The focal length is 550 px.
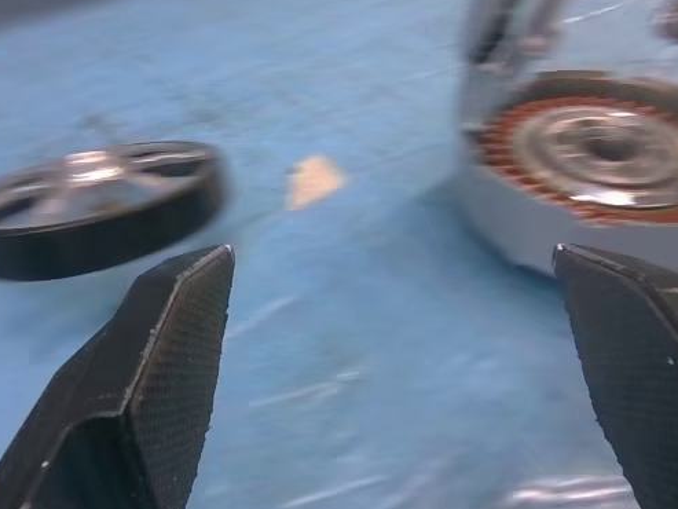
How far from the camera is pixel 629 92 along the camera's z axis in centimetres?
19.2

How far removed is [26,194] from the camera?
16.8 cm

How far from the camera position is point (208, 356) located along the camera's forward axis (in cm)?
9.0

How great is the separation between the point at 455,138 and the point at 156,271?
17.2 centimetres

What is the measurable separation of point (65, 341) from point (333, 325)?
3.08 inches

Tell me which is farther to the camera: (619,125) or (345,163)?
(345,163)

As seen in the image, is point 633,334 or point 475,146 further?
point 475,146

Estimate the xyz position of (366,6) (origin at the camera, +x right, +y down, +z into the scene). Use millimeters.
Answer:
(18, -165, 351)

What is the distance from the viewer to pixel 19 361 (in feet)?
0.501

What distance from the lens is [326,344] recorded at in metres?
0.153

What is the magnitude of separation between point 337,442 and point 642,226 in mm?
96

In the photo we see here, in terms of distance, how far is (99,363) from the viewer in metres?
0.065

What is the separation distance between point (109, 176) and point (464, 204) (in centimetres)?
11.6

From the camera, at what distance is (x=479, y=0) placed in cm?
14.5

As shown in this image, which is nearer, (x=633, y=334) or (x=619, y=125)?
(x=633, y=334)

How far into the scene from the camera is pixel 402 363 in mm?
148

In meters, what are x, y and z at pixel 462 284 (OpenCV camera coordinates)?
(0.038, 0.009, 0.168)

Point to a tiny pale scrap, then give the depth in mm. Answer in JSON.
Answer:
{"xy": [308, 179], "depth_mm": 211}
